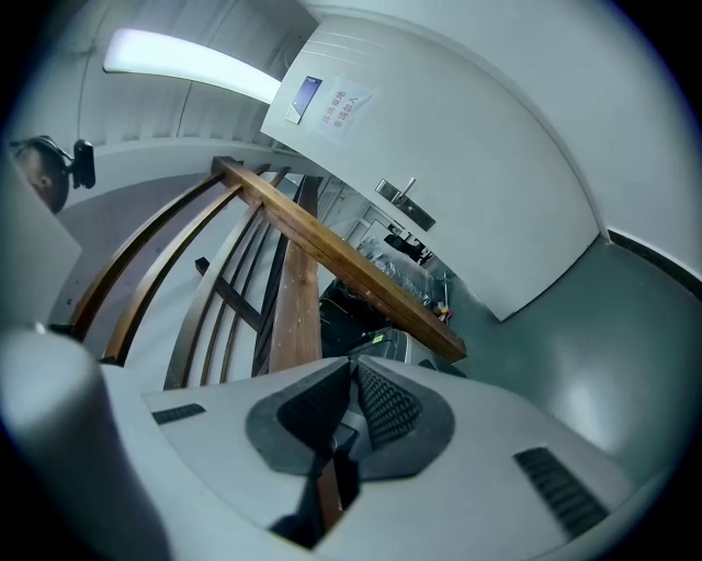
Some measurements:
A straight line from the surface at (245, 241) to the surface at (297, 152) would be 1.70 m long.
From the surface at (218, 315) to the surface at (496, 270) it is 2.59 m.
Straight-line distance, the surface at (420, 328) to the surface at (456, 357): 0.41 m.
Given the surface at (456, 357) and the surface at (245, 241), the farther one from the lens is the surface at (245, 241).
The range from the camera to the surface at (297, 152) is 1.70 m.
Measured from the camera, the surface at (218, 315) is 1.63 m away.
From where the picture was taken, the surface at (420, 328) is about 1.01 m away.
